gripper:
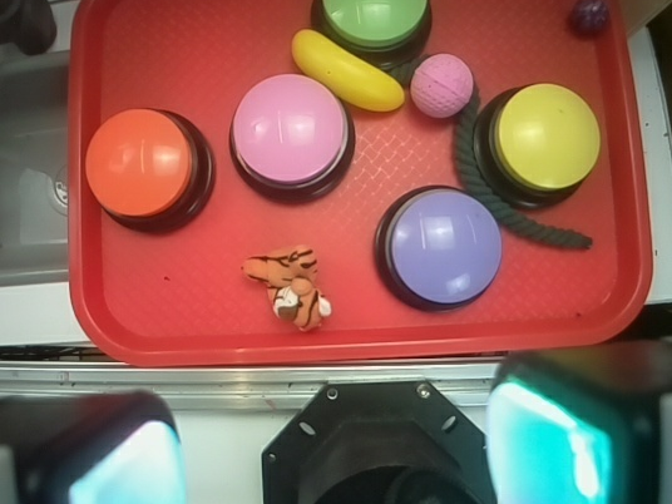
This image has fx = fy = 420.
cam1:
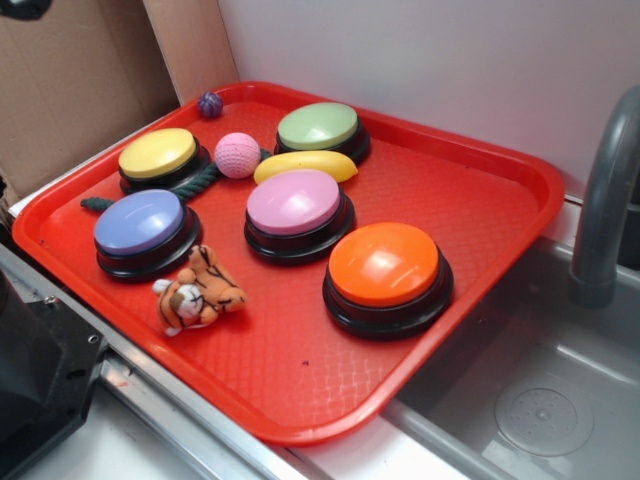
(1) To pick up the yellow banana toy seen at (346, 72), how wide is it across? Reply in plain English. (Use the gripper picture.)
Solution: From the image, the width of the yellow banana toy seen at (346, 72) is estimated at 3 cm.
